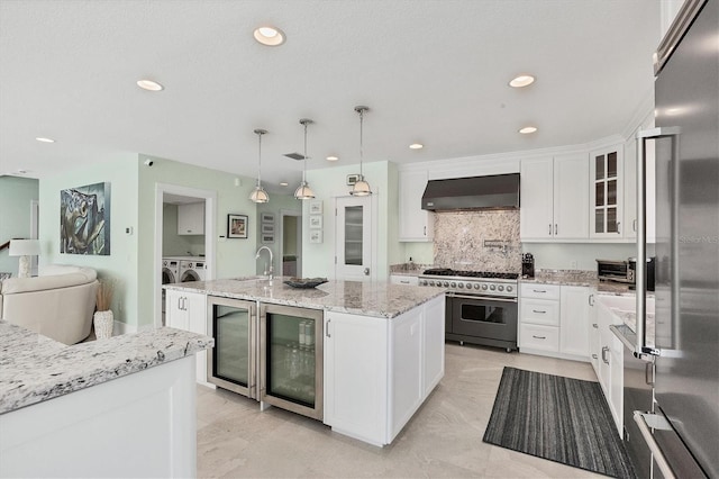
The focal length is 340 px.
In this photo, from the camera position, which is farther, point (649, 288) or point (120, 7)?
point (649, 288)

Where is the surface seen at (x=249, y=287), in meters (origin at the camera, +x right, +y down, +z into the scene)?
(-0.96, 0.42, 2.95)

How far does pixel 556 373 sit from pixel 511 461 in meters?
1.71

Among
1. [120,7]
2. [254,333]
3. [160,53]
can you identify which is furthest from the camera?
[254,333]

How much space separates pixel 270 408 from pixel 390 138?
2.85 m

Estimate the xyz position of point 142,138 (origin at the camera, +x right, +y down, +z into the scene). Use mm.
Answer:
(-2417, -1118, 3758)

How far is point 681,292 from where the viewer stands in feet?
2.74

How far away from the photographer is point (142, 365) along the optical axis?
830 mm

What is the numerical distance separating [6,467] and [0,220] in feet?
28.0

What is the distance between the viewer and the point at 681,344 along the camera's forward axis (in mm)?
836

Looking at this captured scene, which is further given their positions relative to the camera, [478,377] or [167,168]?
[167,168]

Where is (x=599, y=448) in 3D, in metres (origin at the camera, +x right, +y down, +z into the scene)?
(1.56, 1.35, 2.19)

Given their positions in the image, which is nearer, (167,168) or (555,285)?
(555,285)

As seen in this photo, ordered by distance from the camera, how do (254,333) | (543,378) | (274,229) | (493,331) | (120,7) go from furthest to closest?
(274,229), (493,331), (543,378), (254,333), (120,7)

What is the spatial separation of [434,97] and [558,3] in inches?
43.3

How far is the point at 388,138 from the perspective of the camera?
372 cm

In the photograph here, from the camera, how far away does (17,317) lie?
3643 mm

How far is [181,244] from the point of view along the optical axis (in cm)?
771

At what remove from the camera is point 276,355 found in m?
2.58

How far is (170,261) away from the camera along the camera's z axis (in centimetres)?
652

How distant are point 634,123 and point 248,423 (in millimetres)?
4155

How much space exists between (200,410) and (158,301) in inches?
102

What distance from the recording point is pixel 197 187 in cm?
516
